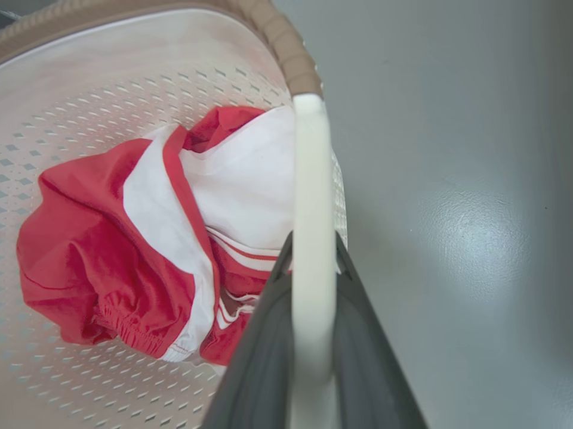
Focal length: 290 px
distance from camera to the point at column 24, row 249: 0.202 m
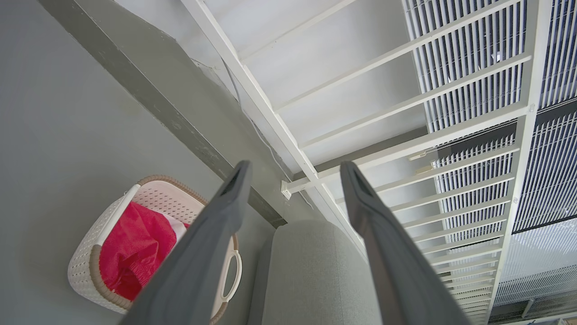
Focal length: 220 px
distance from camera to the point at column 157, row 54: 0.627 m
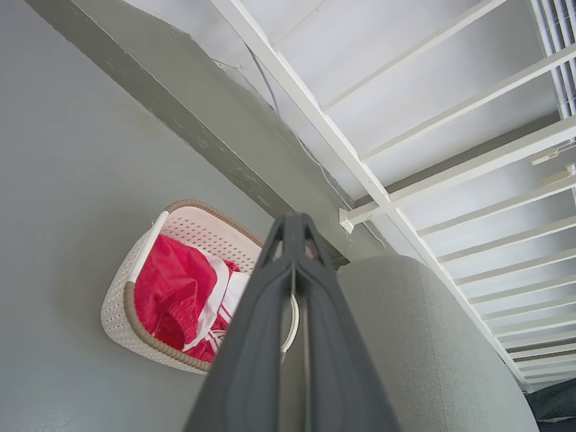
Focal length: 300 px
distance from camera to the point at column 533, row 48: 0.761 m
